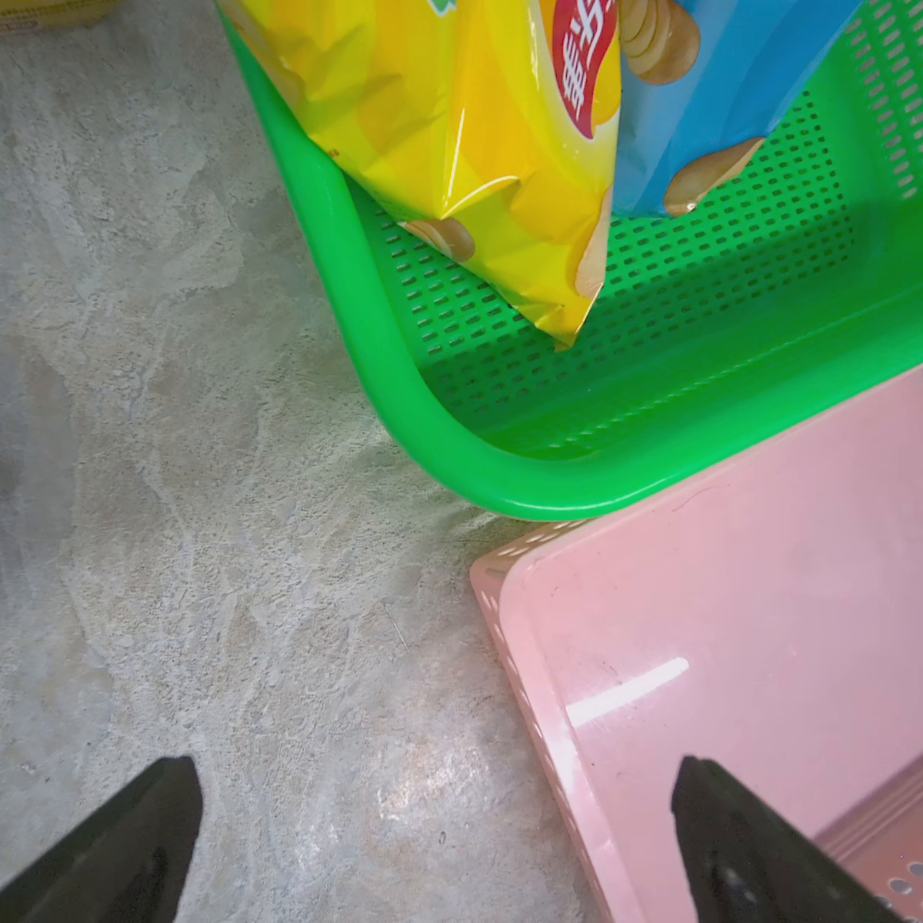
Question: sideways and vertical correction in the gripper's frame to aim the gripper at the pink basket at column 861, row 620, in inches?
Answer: right by 9.3 inches, down by 4.3 inches

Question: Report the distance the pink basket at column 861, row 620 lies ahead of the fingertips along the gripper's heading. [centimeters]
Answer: 16.3 centimeters

